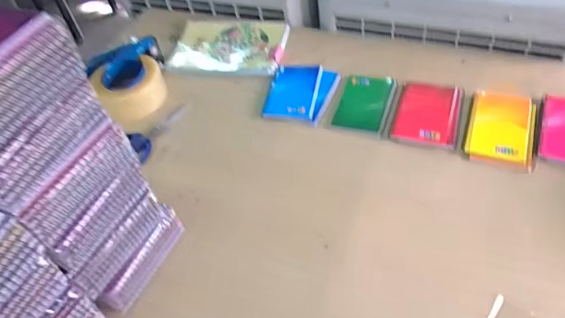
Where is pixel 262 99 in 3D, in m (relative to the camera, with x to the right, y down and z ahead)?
(-0.036, -0.107, 0.814)

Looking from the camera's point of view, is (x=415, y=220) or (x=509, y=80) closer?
(x=415, y=220)

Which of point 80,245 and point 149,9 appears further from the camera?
point 149,9

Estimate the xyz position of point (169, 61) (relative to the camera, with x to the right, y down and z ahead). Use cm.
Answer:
(-23.2, -20.1, 92.2)

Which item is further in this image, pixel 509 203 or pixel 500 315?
pixel 509 203

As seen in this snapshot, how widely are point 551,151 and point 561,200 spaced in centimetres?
8.4

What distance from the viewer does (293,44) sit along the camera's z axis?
0.903m

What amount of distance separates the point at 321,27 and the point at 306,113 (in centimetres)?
29.7

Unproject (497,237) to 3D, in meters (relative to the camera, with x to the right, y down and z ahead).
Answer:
(0.279, 0.102, 0.584)

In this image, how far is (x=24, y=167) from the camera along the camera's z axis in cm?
38.7

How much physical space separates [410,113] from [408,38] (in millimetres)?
231

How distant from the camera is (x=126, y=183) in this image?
1.686ft

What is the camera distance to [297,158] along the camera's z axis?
675 millimetres

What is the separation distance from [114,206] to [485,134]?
534 mm

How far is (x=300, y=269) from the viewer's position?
0.569 meters

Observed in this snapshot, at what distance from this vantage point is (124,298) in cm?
55.7

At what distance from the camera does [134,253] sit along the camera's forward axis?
1.824ft

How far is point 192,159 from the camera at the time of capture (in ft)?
2.392

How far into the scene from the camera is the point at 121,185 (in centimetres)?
50.7

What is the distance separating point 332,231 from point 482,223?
19.9 cm

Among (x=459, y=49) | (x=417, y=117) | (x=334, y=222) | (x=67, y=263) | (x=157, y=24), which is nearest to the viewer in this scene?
(x=67, y=263)

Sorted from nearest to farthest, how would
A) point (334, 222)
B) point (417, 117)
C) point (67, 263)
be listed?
1. point (67, 263)
2. point (334, 222)
3. point (417, 117)
